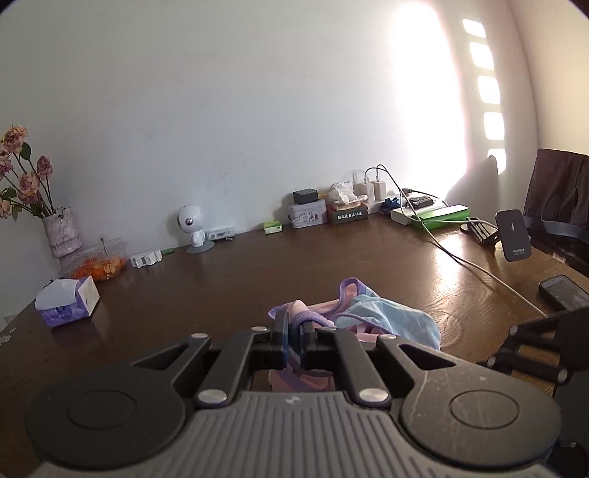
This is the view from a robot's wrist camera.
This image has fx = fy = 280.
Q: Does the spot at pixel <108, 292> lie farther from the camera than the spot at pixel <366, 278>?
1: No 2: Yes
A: 2
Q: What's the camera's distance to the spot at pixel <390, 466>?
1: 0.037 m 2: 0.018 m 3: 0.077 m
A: 1
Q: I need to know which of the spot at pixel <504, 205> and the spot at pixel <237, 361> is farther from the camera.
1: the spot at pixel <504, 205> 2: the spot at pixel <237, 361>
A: 1
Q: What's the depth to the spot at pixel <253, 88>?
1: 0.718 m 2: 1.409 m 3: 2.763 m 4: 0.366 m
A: 1
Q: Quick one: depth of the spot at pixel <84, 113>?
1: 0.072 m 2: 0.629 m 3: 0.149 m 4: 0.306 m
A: 2
